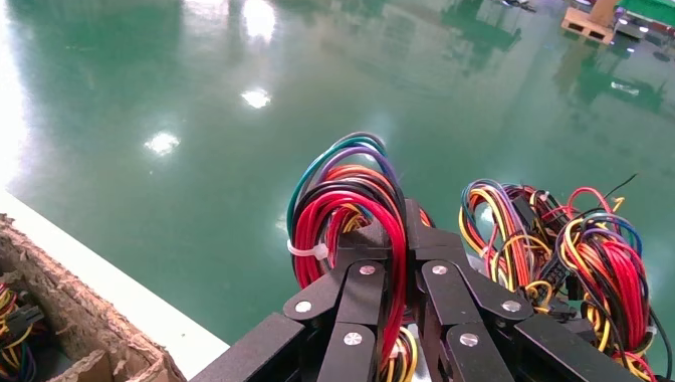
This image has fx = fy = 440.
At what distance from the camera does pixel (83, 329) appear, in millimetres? around 308 mm
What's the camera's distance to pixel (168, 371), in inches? around 10.9 in
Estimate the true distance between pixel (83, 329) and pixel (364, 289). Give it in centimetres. around 27.8 cm
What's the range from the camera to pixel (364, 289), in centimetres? around 10.9 cm
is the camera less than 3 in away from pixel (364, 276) no
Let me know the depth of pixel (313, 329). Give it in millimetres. around 98 mm
